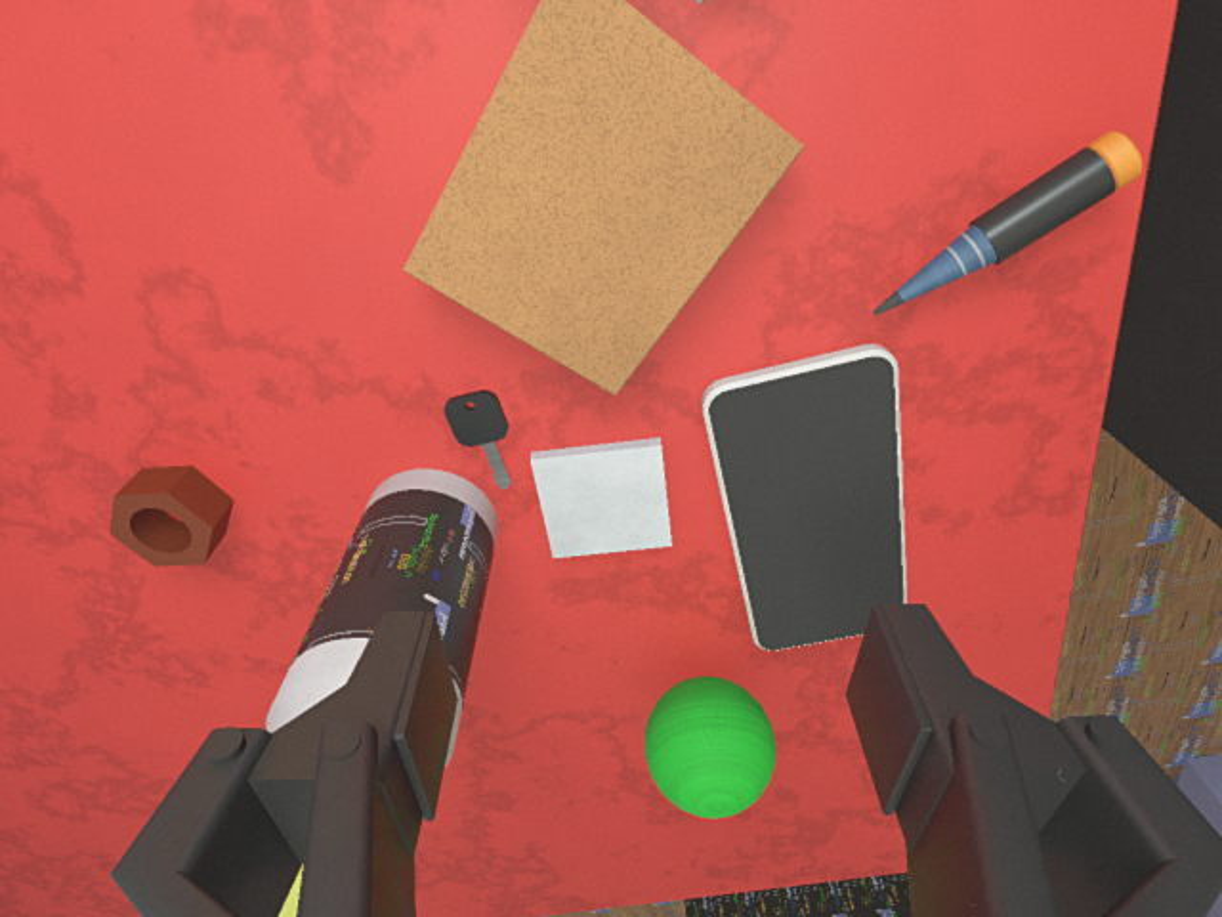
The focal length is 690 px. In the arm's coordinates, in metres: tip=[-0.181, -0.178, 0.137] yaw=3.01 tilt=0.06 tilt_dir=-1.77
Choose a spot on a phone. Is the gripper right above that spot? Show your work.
Phone: pixel (812, 491)
Going straight down, the gripper lands at: (627, 319)
Gap right in the image ≈ 0.079 m
Gap up in the image ≈ -0.085 m
Image right, in the arm's axes = (cos(yaw), sin(yaw)) = (cos(3.01), sin(3.01)) = (-0.991, 0.131)
Image up, in the arm's axes = (-sin(yaw), cos(yaw)) = (-0.131, -0.991)
Move = gap right * image right + gap up * image up = 0.079 * (-0.991, 0.131) + (-0.085) * (-0.131, -0.991) = (-0.067, 0.095) m
Goal = tip + move = (-0.181, -0.178) + (-0.067, 0.095) = (-0.248, -0.083) m
Distance to move = sqrt((-0.067)^2 + 0.095^2) = 0.116 m
Lined up (within 0.02 m)? 0.116 >= 0.02, so no
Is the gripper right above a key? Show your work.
Key: pixel (480, 426)
Going straight down, the gripper lands at: (627, 319)
Gap right in the image ≈ -0.061 m
Gap up in the image ≈ -0.053 m
Image right, in the arm's axes = (cos(yaw), sin(yaw)) = (cos(3.01), sin(3.01)) = (-0.991, 0.131)
Image up, in the arm's axes = (-sin(yaw), cos(yaw)) = (-0.131, -0.991)
Move = gap right * image right + gap up * image up = -0.061 * (-0.991, 0.131) + (-0.053) * (-0.131, -0.991) = (0.067, 0.045) m
Goal = tip + move = (-0.181, -0.178) + (0.067, 0.045) = (-0.114, -0.133) m
Distance to move = sqrt(0.067^2 + 0.045^2) = 0.081 m
Lined up (within 0.02 m)? 0.081 >= 0.02, so no
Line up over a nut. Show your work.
Nut: pixel (163, 528)
Going straight down, the gripper lands at: (627, 319)
Gap right in the image ≈ -0.206 m
Gap up in the image ≈ -0.100 m
Image right, in the arm's axes = (cos(yaw), sin(yaw)) = (cos(3.01), sin(3.01)) = (-0.991, 0.131)
Image up, in the arm's axes = (-sin(yaw), cos(yaw)) = (-0.131, -0.991)
Move = gap right * image right + gap up * image up = -0.206 * (-0.991, 0.131) + (-0.100) * (-0.131, -0.991) = (0.217, 0.072) m
Goal = tip + move = (-0.181, -0.178) + (0.217, 0.072) = (0.036, -0.106) m
Distance to move = sqrt(0.217^2 + 0.072^2) = 0.229 m
Lined up before moving (within 0.02 m)? 0.229 >= 0.02, so no
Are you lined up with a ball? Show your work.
Ball: pixel (709, 747)
Going straight down, the gripper lands at: (627, 319)
Gap right in the image ≈ 0.037 m
Gap up in the image ≈ -0.200 m
Image right, in the arm's axes = (cos(yaw), sin(yaw)) = (cos(3.01), sin(3.01)) = (-0.991, 0.131)
Image up, in the arm's axes = (-sin(yaw), cos(yaw)) = (-0.131, -0.991)
Move = gap right * image right + gap up * image up = 0.037 * (-0.991, 0.131) + (-0.200) * (-0.131, -0.991) = (-0.010, 0.203) m
Goal = tip + move = (-0.181, -0.178) + (-0.010, 0.203) = (-0.191, 0.025) m
Distance to move = sqrt((-0.010)^2 + 0.203^2) = 0.203 m
Lined up (within 0.02 m)? 0.203 >= 0.02, so no
